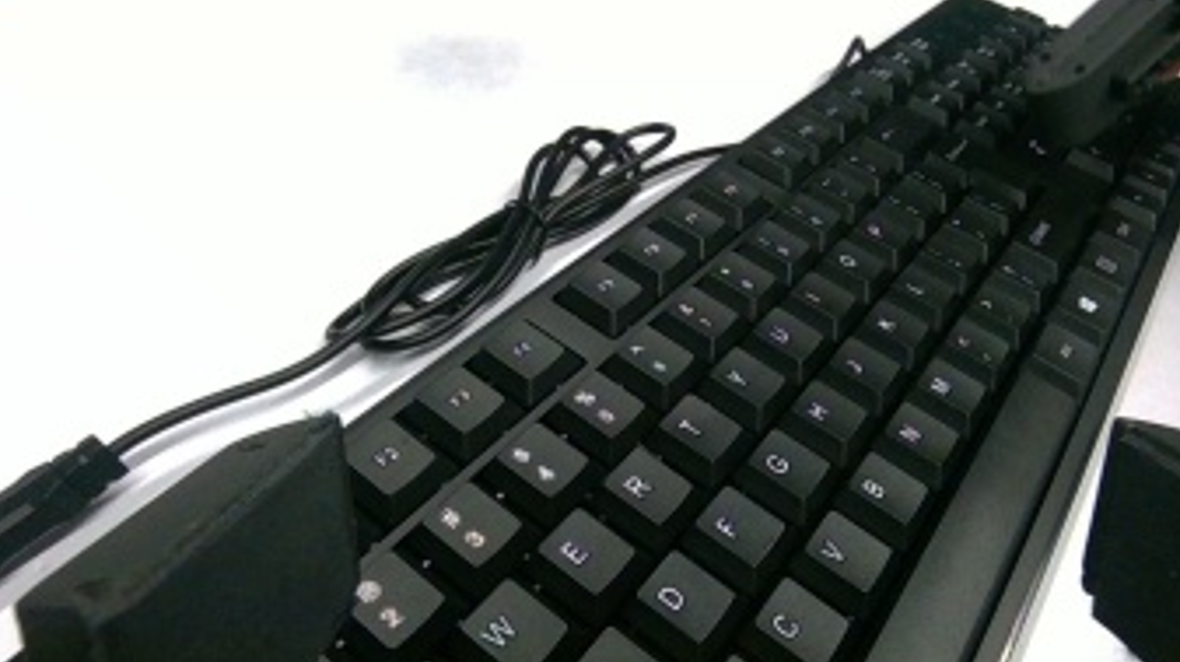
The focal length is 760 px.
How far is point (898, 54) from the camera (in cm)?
29.6
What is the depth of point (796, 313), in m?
0.19
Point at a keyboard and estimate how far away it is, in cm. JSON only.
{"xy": [716, 488], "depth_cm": 15.8}
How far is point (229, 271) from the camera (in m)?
0.20
